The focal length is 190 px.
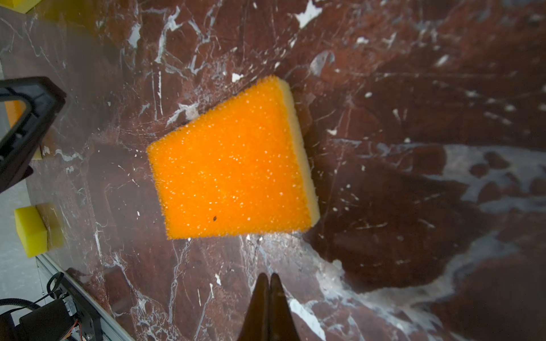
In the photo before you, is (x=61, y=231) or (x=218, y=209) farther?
(x=61, y=231)

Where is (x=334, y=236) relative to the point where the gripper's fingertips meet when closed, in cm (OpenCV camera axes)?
(3.8, -1.8, 0.8)

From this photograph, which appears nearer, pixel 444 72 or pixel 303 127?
pixel 444 72

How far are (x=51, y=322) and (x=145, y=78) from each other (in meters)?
0.435

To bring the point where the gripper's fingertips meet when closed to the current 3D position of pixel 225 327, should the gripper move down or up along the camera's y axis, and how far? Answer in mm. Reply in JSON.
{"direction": "down", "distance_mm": 70}

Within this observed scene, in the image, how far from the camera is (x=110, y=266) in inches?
10.51

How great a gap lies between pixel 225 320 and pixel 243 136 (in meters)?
0.145

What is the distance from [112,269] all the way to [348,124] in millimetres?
339

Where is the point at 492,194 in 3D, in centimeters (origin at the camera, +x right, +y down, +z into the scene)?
(8.3, 0.8, 7.1)

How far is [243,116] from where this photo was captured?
0.317 ft

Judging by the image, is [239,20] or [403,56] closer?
[403,56]

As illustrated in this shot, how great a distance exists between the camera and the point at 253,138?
96mm

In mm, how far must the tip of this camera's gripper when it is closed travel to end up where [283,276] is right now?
33

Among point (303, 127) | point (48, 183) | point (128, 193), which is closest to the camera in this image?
point (303, 127)

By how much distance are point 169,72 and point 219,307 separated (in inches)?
7.17

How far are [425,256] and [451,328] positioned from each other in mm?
30

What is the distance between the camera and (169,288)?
195mm

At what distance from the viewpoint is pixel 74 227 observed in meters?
0.324

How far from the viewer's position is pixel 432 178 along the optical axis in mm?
79

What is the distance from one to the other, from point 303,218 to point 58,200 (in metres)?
0.474

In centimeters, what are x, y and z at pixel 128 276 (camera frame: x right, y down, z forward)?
(-17.2, 12.2, 24.1)

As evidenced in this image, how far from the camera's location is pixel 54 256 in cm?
43.2

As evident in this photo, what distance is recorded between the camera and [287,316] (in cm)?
6.7

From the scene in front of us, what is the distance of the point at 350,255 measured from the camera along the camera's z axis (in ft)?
0.326

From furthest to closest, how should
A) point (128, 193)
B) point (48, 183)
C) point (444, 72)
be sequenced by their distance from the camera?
point (48, 183)
point (128, 193)
point (444, 72)

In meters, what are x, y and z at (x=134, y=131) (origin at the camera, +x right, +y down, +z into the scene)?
(-0.128, -0.037, 0.187)

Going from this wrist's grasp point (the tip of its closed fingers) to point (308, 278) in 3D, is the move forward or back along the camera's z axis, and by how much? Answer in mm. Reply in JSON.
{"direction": "forward", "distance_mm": 19}
